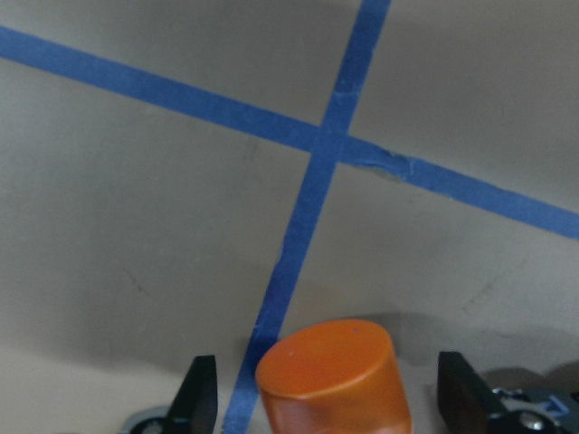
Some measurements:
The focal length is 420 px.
Please verify whether the lens is less than 13 inches from the orange cylinder at (x=332, y=374).
Options: Yes | No
Yes

Please verify whether the lens is less than 3 inches from the surface at (x=223, y=373).
Options: Yes | No
No

Please verify whether the lens is less than 4.4 inches from the surface at (x=181, y=236).
Options: Yes | No
No

Please verify whether the lens is less than 2 inches from the surface at (x=402, y=411).
Options: Yes | No
No

Please verify whether the lens is less than 11 inches from the surface at (x=317, y=313).
Options: Yes | No
Yes

Please verify whether the lens is less than 4 inches from the surface at (x=197, y=44).
Options: No | Yes
No

how far is it the surface at (x=223, y=373) to the surface at (x=557, y=333)
Options: 5.4 inches | 10.4 inches | 20.0 inches
5.4 inches

Judging from the image, how far is the surface at (x=197, y=44) from the orange cylinder at (x=332, y=374)?
Options: 2.3 inches | 4.8 inches
4.8 inches

